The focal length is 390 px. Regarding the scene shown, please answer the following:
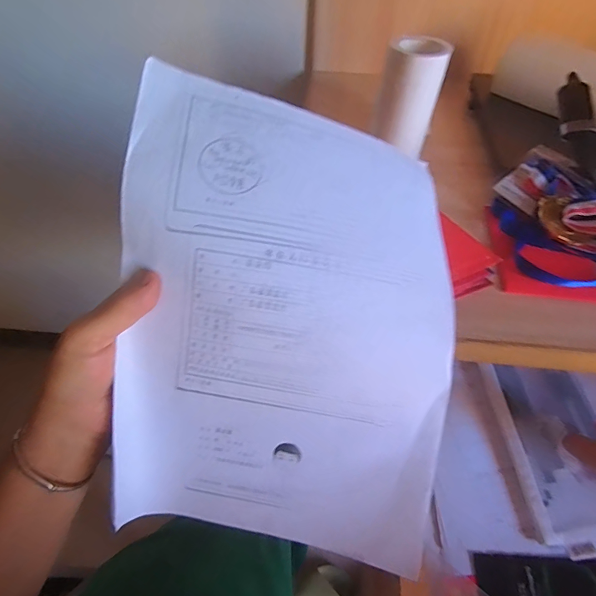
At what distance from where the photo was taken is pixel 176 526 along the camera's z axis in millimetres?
469

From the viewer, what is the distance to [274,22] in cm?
63.3

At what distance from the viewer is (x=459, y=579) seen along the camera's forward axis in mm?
308

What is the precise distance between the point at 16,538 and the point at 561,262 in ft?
1.513

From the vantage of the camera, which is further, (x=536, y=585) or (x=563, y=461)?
(x=563, y=461)

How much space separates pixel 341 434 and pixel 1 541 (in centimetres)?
24.0

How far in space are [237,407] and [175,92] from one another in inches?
7.98

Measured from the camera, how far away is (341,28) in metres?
0.572

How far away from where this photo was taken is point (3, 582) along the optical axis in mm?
246

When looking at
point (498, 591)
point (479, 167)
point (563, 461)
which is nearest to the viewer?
point (498, 591)

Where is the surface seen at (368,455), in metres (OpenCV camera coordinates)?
(0.045, 0.101, 0.239)

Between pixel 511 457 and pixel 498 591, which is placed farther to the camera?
pixel 511 457

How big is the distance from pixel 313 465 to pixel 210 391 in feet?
0.274

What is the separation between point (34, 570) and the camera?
0.255 meters

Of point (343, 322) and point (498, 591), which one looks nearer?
point (343, 322)

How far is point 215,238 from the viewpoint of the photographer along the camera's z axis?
23.9cm

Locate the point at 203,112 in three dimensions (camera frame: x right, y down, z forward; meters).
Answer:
(-0.060, -0.116, 0.260)

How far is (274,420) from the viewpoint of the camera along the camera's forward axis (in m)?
0.245

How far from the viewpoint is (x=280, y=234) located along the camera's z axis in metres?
0.245

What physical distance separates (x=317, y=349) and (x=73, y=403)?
15.2 cm

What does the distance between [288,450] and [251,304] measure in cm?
9.9

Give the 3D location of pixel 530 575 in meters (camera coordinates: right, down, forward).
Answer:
(0.197, 0.236, 0.309)

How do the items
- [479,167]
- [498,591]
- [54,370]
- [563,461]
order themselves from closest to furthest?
1. [54,370]
2. [498,591]
3. [563,461]
4. [479,167]
